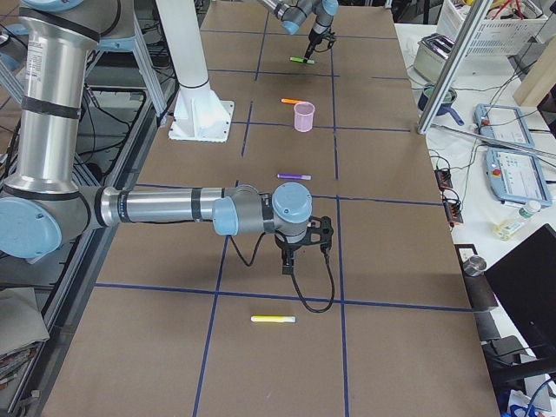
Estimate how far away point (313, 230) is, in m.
0.736
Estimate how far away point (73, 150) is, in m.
0.604
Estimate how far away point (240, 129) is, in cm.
145.6
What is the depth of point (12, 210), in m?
0.547
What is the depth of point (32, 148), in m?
0.557
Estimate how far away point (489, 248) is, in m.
1.229
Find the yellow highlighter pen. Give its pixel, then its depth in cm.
(280, 319), 97.2 cm
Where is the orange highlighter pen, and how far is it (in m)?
(283, 100), 1.574 m
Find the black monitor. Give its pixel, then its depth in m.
(523, 278), 0.855 m
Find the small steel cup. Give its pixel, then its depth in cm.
(474, 266), 109.2 cm
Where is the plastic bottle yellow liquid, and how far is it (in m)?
(505, 229), 1.213 m
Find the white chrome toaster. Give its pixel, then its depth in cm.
(433, 52), 174.5 cm
